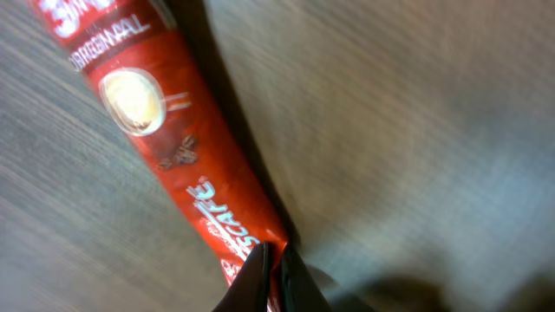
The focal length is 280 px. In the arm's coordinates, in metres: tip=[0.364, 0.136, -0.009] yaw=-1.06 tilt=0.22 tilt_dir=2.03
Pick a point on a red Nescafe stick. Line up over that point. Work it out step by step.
Red Nescafe stick: pixel (118, 35)
Spot straight below the gripper: (276, 250)
Error right in the picture ≈ -0.038 m
Error up in the picture ≈ 0.069 m
Picture right, in the arm's axes = (cos(yaw), sin(yaw)) = (cos(-1.06), sin(-1.06)) = (0.489, -0.872)
Picture up, in the arm's axes = (-sin(yaw), cos(yaw)) = (0.872, 0.489)
Move = error right * picture right + error up * picture up = -0.038 * (0.489, -0.872) + 0.069 * (0.872, 0.489) = (0.042, 0.067) m
New position = tip + move = (0.364, 0.136) + (0.042, 0.067) = (0.406, 0.203) m
Distance to move = sqrt(0.042^2 + 0.067^2) = 0.079 m
Lined up already (within 0.02 m)? 0.079 >= 0.02, so no
